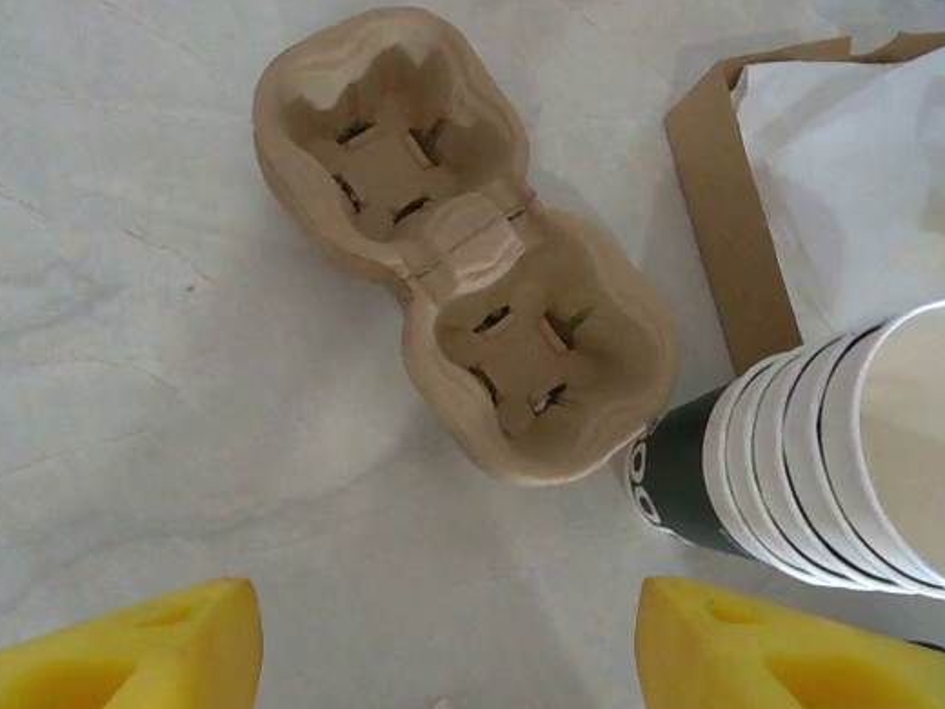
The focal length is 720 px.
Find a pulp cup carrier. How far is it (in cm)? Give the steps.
Position in the image: (462, 264)
Endpoints: (306, 38), (620, 450)
Size in the image = sqrt((620 - 306)**2 + (450 - 38)**2) = 518 px
Actual size ~ 21.7 cm
Distance from the camera = focal length * actual size / size in the image = 720 * 21.7 / 518 = 30.2 cm
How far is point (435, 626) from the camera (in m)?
0.334
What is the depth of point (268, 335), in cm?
34.5
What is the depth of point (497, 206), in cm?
31.4
